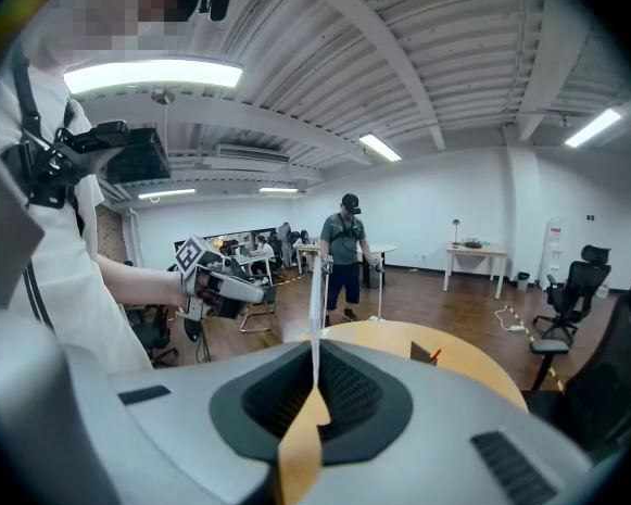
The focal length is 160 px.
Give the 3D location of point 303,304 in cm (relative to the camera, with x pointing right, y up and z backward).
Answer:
(-20.7, -90.2, -275.0)

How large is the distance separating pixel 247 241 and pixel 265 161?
10.672 ft

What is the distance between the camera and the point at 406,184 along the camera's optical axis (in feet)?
10.83

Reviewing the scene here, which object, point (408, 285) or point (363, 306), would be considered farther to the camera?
point (408, 285)

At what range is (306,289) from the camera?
3.43 m

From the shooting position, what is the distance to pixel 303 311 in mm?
2527

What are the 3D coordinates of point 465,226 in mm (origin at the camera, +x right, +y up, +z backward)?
(3029, 546, -2628)

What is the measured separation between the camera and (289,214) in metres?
6.29

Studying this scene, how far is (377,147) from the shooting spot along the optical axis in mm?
2180

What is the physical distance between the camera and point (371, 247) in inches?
125.82

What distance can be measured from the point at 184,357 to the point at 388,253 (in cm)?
445.9

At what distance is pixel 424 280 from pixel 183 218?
6.41 meters

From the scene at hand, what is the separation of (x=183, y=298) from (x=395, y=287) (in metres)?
3.27

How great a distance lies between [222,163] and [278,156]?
1.09m

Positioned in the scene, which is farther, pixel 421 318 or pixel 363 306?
pixel 363 306

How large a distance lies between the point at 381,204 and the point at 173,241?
5.88 m

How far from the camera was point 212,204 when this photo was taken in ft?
14.81

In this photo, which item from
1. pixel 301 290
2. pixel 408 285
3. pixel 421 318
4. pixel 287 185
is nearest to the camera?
pixel 421 318

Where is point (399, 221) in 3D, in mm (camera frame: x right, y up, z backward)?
(1983, 756, -3626)

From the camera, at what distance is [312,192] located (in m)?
5.37

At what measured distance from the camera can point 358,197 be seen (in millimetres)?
4224

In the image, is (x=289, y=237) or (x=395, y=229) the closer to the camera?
(x=395, y=229)

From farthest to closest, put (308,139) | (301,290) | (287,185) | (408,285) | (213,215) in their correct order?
(287,185) → (213,215) → (301,290) → (408,285) → (308,139)
